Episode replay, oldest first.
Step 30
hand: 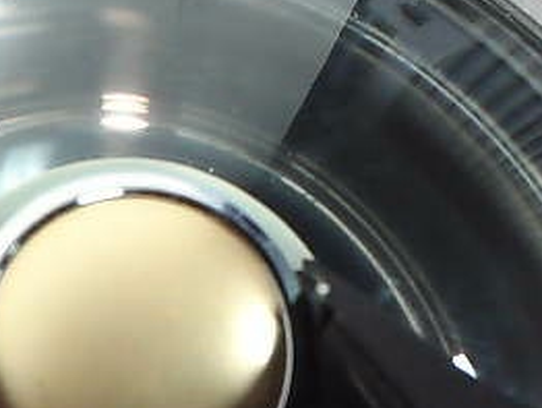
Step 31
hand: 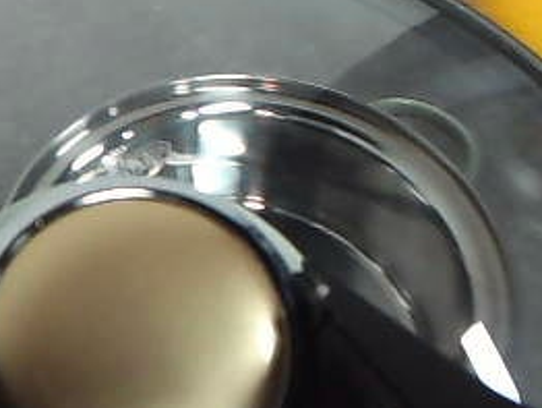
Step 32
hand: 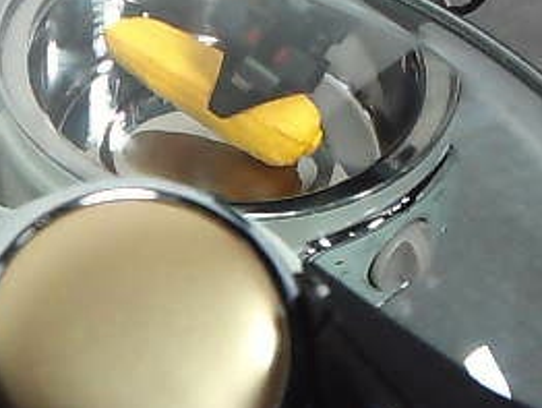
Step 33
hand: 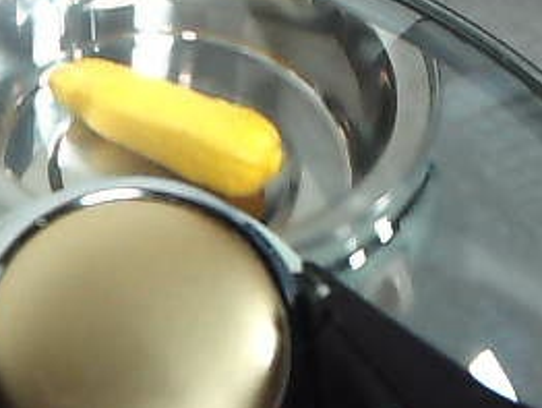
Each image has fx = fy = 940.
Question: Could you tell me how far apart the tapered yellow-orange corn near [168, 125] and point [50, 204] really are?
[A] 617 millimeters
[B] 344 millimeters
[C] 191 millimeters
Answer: B

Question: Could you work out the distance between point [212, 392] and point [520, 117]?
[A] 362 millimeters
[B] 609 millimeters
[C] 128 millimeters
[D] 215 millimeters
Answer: C

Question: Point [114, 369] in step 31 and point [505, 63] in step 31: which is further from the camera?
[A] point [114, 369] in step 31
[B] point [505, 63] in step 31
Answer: B

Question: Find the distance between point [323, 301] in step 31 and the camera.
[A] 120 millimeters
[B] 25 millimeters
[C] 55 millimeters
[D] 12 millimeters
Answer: A

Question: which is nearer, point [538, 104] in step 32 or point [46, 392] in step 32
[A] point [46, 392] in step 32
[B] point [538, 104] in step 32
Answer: A

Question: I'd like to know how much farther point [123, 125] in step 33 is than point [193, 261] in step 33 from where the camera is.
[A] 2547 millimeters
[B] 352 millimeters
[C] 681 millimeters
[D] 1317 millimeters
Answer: B

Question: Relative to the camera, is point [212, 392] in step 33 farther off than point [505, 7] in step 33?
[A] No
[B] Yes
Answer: A

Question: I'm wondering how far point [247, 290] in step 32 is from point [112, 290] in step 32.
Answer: 16 millimeters

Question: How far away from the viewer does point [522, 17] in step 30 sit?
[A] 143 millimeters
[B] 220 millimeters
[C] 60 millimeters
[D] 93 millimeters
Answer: B

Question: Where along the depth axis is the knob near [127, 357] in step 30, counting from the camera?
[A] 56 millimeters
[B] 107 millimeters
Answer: B

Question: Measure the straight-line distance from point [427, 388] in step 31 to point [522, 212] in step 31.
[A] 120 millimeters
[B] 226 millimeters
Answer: B

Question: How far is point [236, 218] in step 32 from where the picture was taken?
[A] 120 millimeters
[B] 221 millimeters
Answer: A

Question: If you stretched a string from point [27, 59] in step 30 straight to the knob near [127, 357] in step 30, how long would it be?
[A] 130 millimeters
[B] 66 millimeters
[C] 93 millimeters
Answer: A

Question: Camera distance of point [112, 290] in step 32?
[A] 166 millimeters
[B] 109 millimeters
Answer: B

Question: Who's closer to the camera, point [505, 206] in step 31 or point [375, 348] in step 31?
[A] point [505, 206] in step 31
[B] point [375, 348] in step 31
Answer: B

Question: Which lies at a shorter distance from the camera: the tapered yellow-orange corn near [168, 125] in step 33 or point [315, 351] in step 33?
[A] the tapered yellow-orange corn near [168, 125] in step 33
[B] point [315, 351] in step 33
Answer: B

